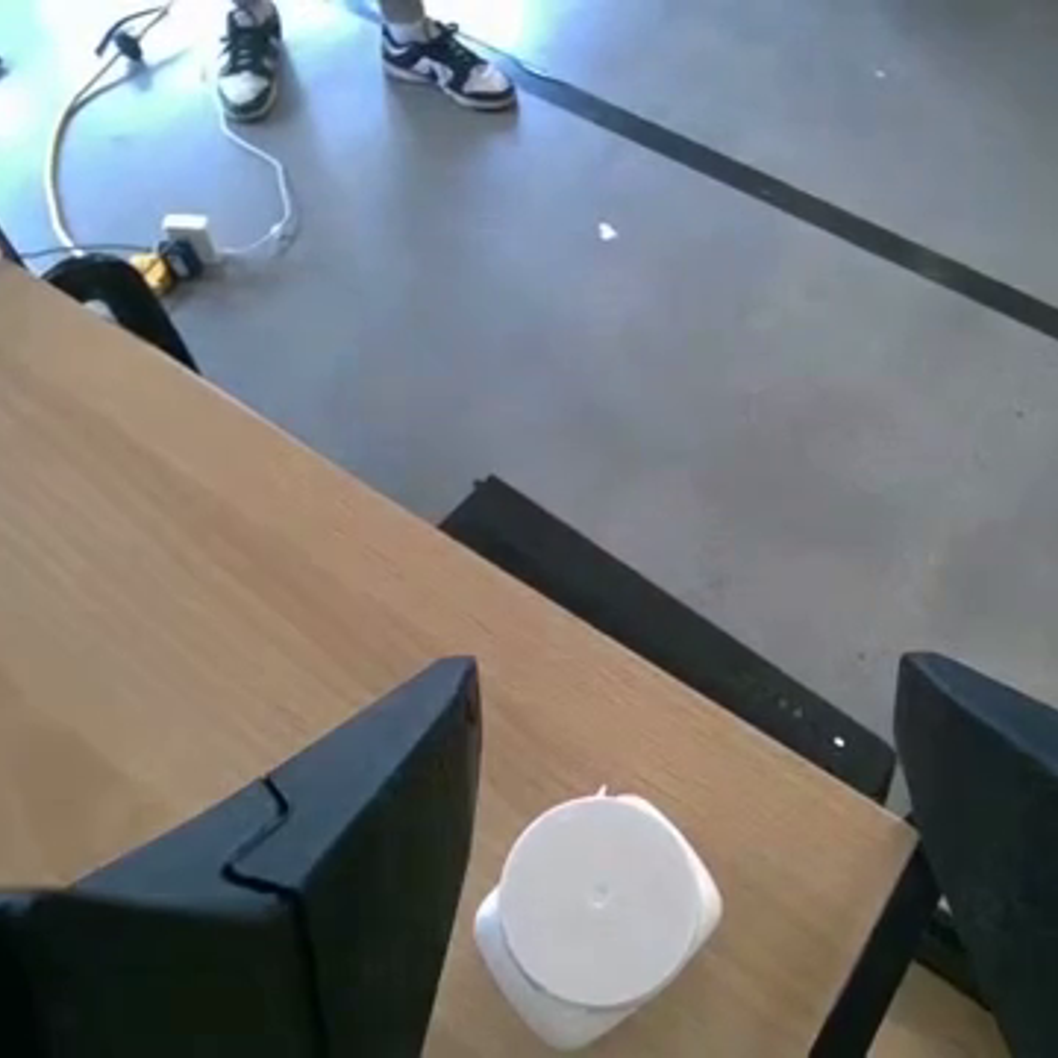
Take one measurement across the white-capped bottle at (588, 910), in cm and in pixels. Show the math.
Physical size ≈ 3.9 cm
Edge pixels: (524, 831), (657, 995)
Size in pixels = √((657 − 524)² + (995 − 831)²) = 211 px
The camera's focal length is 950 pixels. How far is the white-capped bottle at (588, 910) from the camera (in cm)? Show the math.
Depth = focal length × physical size / size in pixels = 950 × 3.9 / 211 = 17.6 cm
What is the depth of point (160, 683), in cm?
28.8
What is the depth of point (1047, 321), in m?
1.653
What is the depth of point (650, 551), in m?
1.393
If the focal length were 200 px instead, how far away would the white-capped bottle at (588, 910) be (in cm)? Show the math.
Depth = focal length × physical size / size in pixels = 200 × 3.9 / 211 = 3.7 cm
